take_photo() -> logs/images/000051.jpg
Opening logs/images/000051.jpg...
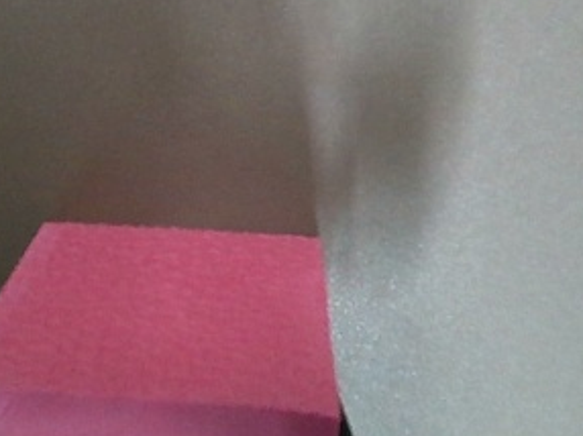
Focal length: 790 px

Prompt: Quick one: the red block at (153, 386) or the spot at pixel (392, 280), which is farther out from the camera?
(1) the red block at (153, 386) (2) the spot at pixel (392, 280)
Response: (2)

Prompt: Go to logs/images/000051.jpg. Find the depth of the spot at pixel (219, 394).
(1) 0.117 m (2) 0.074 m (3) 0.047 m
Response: (1)

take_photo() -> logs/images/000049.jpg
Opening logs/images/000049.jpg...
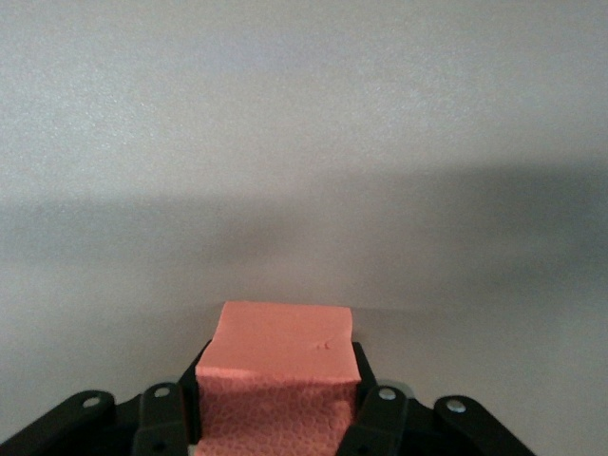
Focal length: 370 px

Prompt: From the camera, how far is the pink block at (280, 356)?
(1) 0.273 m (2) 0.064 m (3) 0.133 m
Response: (3)

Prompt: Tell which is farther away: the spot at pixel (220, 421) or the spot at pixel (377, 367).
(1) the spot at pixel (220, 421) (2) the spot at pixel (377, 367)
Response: (2)

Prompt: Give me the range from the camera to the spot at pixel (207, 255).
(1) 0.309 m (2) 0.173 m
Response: (2)

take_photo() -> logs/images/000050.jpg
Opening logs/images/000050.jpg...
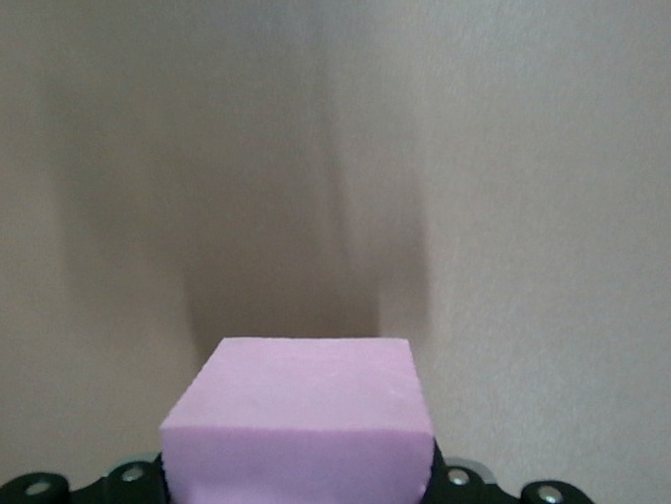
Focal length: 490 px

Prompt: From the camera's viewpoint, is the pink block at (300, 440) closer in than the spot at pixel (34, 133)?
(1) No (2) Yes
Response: (2)

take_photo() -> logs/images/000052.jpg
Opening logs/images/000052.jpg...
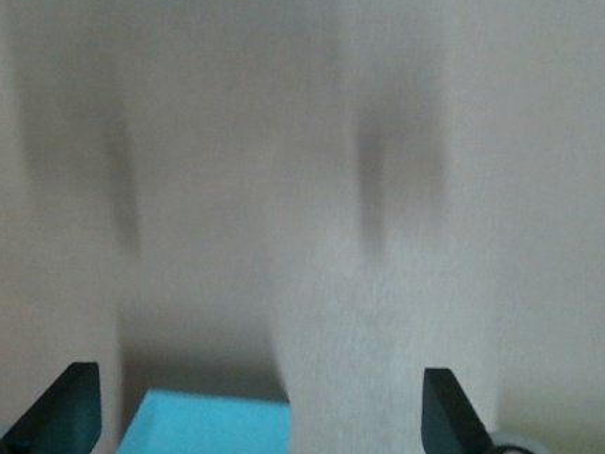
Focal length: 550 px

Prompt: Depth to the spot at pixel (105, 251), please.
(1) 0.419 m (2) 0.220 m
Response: (2)

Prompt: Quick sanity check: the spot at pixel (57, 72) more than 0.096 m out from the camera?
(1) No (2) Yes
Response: (2)

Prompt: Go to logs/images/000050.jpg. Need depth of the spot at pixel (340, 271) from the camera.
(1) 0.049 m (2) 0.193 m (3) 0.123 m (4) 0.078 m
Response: (2)

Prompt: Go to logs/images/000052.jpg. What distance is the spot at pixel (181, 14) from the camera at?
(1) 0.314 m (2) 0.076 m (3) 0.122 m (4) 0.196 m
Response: (4)

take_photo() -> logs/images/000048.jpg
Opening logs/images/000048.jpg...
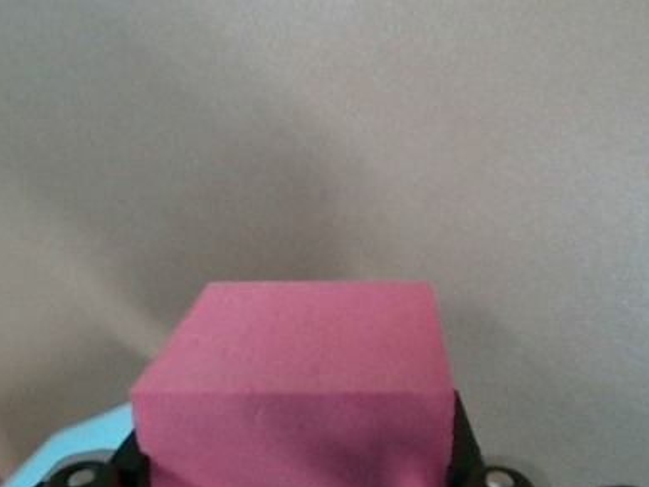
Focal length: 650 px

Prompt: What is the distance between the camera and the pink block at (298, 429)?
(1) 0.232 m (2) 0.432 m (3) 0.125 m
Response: (3)

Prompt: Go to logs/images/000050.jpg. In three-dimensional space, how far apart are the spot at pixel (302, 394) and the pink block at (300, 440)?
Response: 0.017 m

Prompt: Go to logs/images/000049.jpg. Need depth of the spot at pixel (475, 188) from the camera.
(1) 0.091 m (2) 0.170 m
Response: (2)

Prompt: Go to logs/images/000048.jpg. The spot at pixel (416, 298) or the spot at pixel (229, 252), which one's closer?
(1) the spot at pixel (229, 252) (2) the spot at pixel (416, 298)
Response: (2)

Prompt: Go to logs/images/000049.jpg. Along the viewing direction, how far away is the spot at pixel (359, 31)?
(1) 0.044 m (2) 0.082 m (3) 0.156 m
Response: (3)

